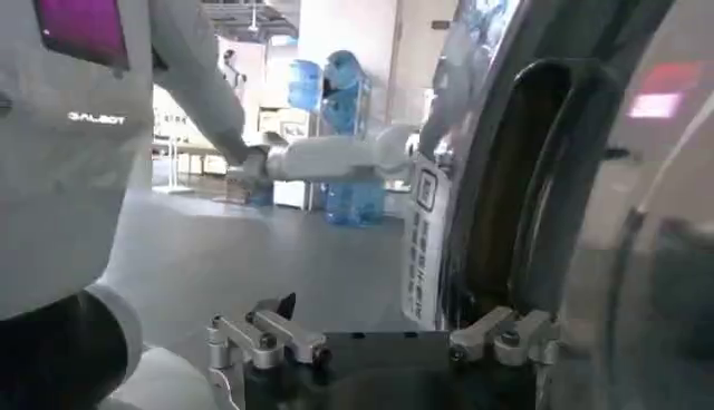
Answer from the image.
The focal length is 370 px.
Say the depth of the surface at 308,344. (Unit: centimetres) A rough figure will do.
12 centimetres
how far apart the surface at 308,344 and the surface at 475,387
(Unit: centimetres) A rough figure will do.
6 centimetres
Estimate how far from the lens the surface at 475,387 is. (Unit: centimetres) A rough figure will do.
12 centimetres
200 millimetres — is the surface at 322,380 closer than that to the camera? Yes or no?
Yes
